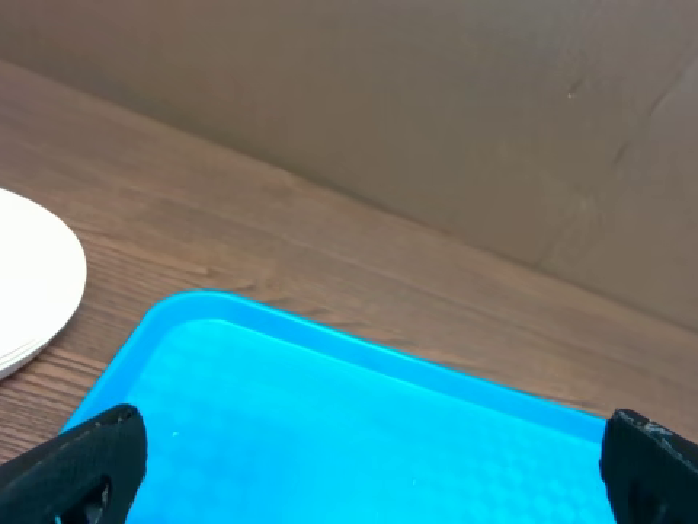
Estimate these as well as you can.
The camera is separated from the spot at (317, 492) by 256 mm.
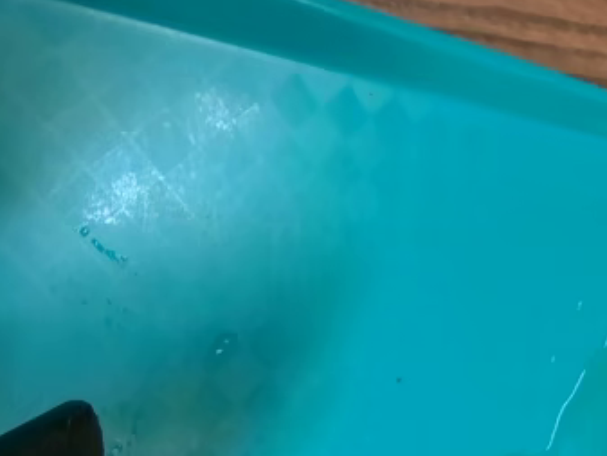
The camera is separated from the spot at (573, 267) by 240 mm.
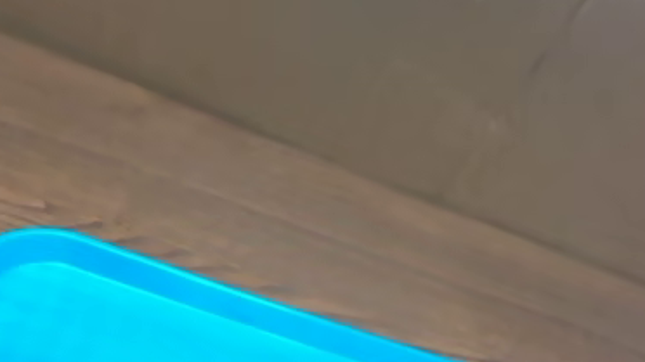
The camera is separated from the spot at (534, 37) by 587 mm.
